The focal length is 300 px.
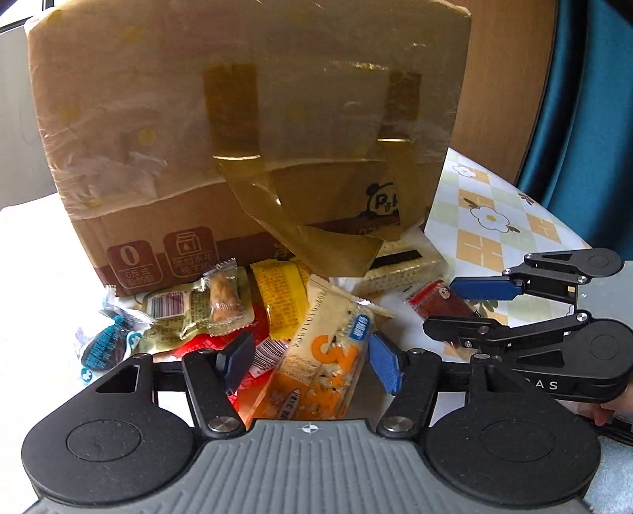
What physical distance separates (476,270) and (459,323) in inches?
3.91

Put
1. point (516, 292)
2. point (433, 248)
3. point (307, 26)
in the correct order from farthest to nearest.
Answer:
1. point (433, 248)
2. point (516, 292)
3. point (307, 26)

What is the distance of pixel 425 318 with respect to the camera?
196mm

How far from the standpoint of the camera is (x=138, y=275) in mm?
185

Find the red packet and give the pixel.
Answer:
(206, 344)

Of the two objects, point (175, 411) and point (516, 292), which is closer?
point (175, 411)

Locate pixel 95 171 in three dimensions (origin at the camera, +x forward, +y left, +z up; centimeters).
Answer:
(12.5, 12.5, 5.3)

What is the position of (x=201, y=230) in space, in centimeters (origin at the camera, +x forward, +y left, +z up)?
(18.3, 7.6, 2.3)

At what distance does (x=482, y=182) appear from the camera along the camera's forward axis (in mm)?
394

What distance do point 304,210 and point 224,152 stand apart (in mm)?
71

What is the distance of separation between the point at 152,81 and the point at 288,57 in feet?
0.235

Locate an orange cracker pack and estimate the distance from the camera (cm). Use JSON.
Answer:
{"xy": [317, 368], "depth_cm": 12.6}

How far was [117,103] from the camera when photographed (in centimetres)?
10.7

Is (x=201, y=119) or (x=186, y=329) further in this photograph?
(x=186, y=329)

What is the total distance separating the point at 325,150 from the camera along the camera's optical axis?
17.3 cm

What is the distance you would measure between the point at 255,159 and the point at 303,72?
0.187 feet

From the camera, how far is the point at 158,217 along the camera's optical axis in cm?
16.4

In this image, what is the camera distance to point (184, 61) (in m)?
0.108

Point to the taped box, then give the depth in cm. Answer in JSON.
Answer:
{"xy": [245, 131], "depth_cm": 14.6}

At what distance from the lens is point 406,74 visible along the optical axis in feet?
0.494
